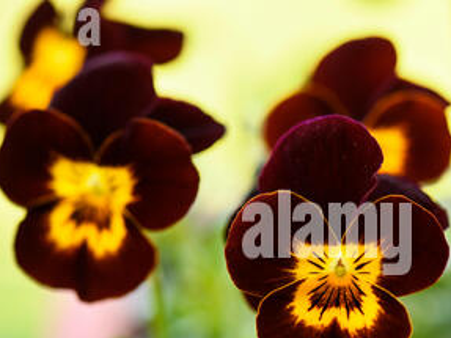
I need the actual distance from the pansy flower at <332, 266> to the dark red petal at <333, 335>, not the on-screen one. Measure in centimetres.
1.0 centimetres
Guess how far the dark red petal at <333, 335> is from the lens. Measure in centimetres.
20.0 centimetres
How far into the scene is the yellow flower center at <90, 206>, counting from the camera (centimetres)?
22.0 centimetres
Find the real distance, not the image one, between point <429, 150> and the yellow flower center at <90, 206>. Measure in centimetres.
5.7 centimetres
